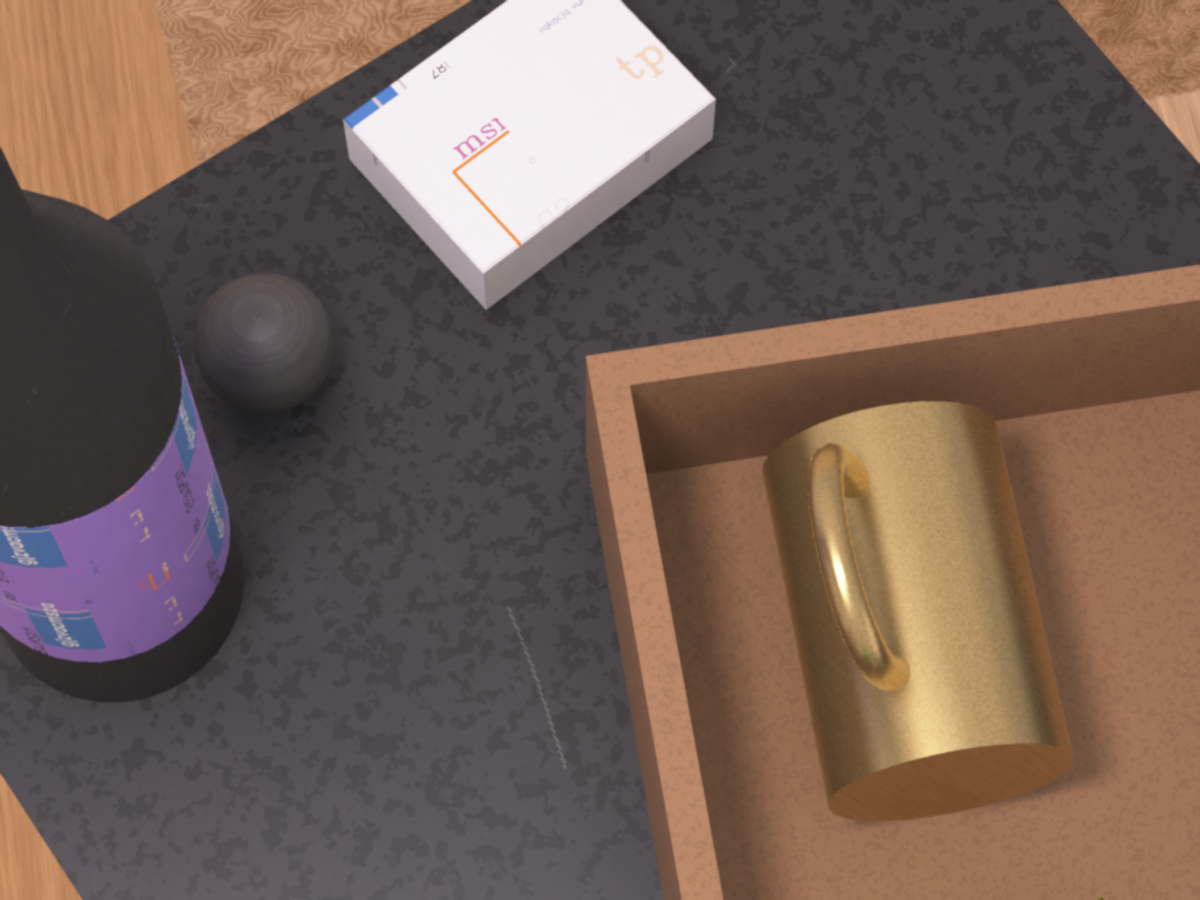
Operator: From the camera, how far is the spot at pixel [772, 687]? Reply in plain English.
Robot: The camera is 0.893 m from the spot at pixel [772, 687].
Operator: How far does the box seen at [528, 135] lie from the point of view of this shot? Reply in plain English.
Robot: It's 0.933 m away.
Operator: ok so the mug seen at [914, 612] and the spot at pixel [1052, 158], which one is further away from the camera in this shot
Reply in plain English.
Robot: The spot at pixel [1052, 158], I'd say.
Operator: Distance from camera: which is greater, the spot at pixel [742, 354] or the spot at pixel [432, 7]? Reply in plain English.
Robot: That's the spot at pixel [432, 7].
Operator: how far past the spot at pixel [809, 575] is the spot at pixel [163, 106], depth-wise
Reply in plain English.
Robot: Approximately 0.931 m.
